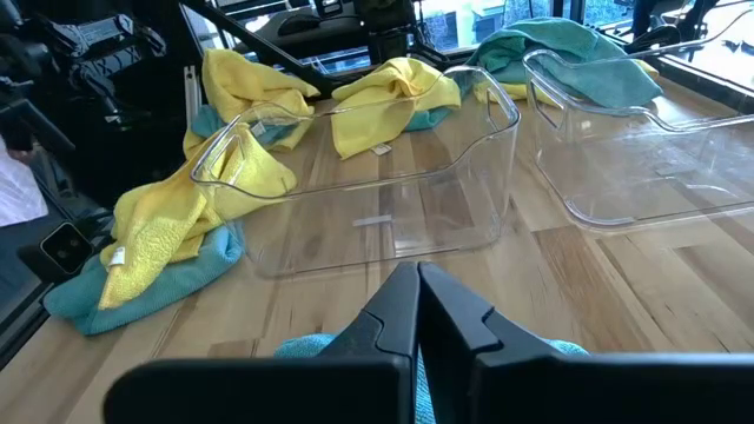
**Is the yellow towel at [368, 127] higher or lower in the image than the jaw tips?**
In the image, the yellow towel at [368, 127] appears higher than the jaw tips.

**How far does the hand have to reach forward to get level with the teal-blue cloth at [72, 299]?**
19.4 cm or so.

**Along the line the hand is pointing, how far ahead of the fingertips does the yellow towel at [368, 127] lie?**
It's 43.0 cm.

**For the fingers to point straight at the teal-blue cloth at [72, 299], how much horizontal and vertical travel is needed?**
29.1 cm to the left and 13.6 cm down to line up with the teal-blue cloth at [72, 299].

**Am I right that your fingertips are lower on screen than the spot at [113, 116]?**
Yes.

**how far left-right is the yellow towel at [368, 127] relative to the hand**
Something like 3.4 cm to the left.

